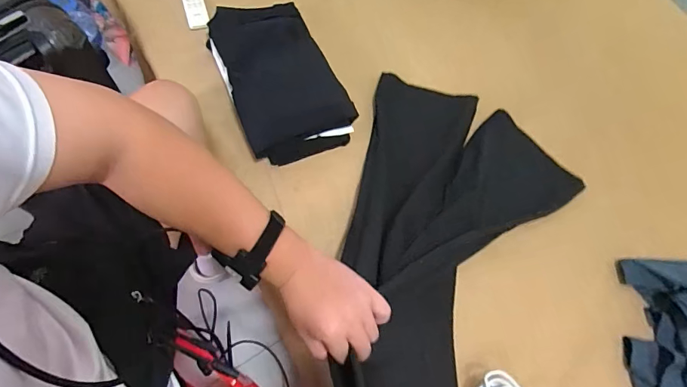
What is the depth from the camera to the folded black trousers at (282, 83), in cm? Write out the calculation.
Edges: (232, 7), (296, 161)
Actual span across the line of sight ~ 31.4 cm
Span in pixels = sqrt((296 - 232)**2 + (161 - 7)**2) = 167 px
Focal length ~ 420 px
Distance = focal length * actual span / span in pixels = 420 * 31.4 / 167 = 79.0 cm
